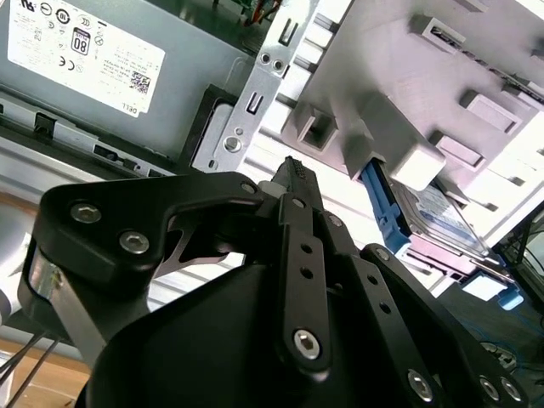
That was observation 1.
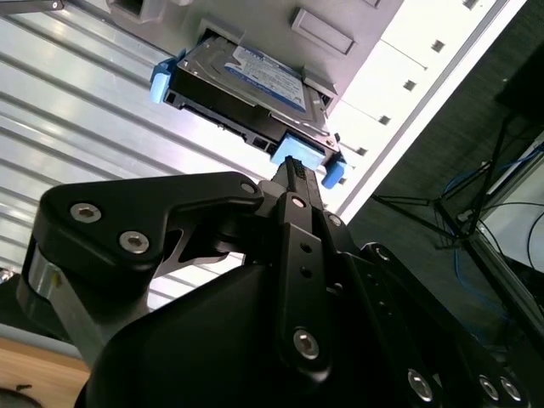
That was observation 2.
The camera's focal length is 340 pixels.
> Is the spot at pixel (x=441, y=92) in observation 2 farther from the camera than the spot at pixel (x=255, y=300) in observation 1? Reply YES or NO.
YES
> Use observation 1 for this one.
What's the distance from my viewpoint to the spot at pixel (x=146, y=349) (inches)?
2
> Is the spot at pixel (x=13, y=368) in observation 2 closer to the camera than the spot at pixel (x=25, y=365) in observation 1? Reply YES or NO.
NO
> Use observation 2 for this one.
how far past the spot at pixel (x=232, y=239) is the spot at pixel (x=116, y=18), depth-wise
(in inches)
7
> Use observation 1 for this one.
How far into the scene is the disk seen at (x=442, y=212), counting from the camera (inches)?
12
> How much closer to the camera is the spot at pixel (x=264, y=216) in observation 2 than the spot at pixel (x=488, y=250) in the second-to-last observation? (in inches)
6
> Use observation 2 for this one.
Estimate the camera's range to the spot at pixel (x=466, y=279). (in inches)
62
